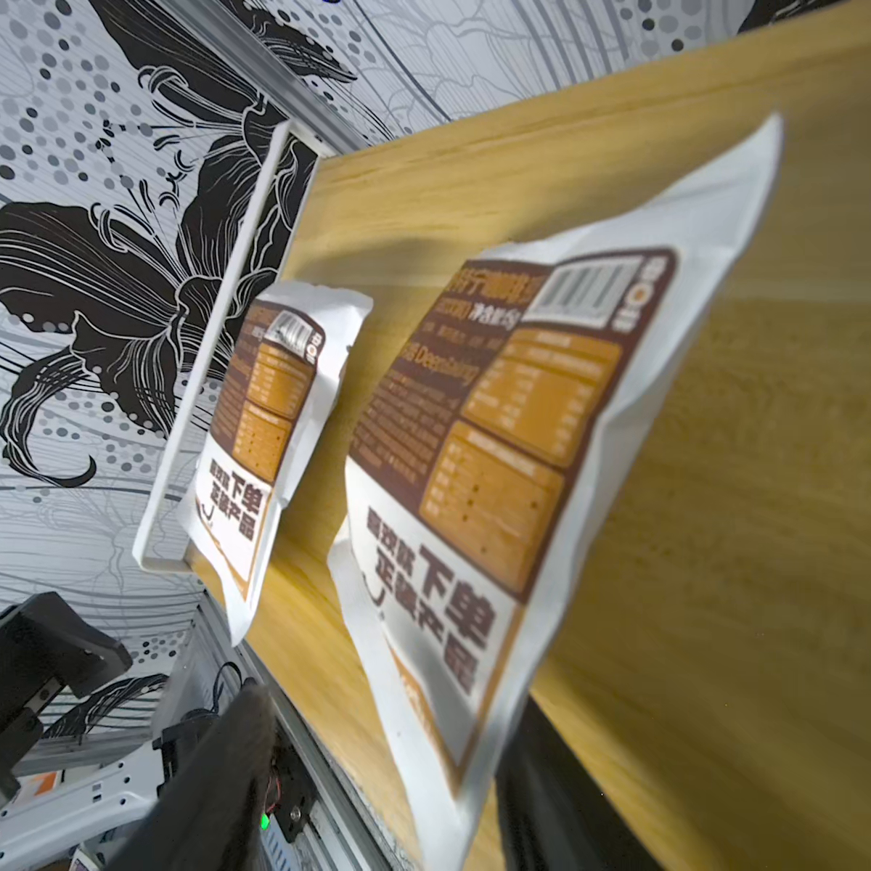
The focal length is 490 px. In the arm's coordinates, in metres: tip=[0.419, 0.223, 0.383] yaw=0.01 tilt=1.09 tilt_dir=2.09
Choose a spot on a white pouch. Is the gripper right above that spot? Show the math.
White pouch: pixel (510, 412)
Going straight down, the gripper lands at: (472, 707)
Gap right in the picture ~ 0.038 m
Gap up in the picture ~ 0.046 m
Picture right, in the arm's axes = (cos(yaw), sin(yaw)) = (cos(0.01), sin(0.01)) = (1.000, 0.010)
Picture up, in the arm's axes = (-sin(yaw), cos(yaw)) = (-0.010, 1.000)
Move = gap right * picture right + gap up * picture up = 0.038 * (1.000, 0.010) + 0.046 * (-0.010, 1.000) = (0.038, 0.046) m
Target = tip + move = (0.419, 0.223) + (0.038, 0.046) = (0.457, 0.269) m
Length of the move = sqrt(0.038**2 + 0.046**2) = 0.060 m
Lined up (within 0.02 m)? 0.060 >= 0.02, so no
